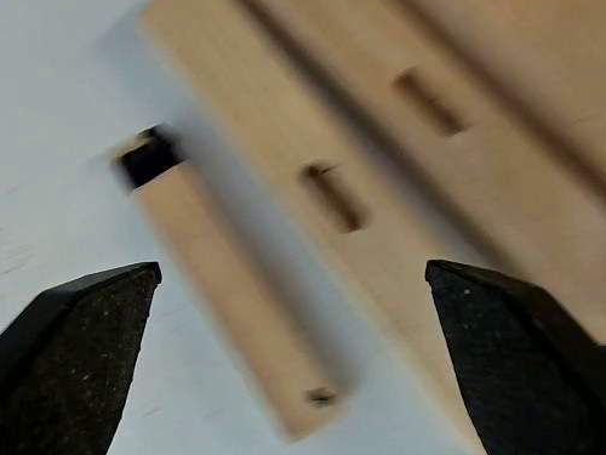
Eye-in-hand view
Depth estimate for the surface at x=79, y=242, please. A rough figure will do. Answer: 152 mm
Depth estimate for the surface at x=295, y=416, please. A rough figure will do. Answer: 134 mm
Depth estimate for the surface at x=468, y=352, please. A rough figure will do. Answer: 80 mm
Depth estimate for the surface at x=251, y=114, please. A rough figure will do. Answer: 155 mm
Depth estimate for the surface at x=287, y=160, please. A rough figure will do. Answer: 150 mm
